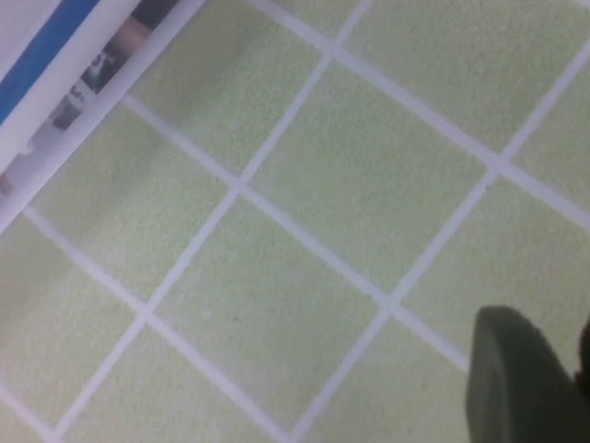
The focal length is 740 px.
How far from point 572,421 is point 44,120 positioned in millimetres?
154

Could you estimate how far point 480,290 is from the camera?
0.541 ft

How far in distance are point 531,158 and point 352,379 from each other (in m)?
0.06

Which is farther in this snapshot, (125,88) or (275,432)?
(125,88)

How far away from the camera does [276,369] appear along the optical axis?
0.17m

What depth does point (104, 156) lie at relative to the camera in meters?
0.19

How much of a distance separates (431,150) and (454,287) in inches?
1.25

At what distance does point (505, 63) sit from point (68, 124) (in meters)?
0.11

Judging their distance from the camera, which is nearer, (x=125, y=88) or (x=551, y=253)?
(x=551, y=253)

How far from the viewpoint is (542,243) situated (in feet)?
0.53

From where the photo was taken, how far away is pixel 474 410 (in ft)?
0.38

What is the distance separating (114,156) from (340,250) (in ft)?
0.21

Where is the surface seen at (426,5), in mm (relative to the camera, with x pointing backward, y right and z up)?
(-176, 31, 51)

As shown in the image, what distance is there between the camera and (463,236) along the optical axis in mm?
167

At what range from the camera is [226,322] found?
179mm

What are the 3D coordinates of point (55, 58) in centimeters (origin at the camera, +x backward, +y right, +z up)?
(-18.3, -5.9, 4.1)

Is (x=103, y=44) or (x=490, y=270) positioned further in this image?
(x=103, y=44)

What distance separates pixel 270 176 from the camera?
0.592 feet

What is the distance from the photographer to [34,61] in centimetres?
18.0

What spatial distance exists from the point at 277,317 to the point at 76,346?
5.4cm

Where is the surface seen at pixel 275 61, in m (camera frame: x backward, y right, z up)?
(-0.184, -0.005, 0.040)
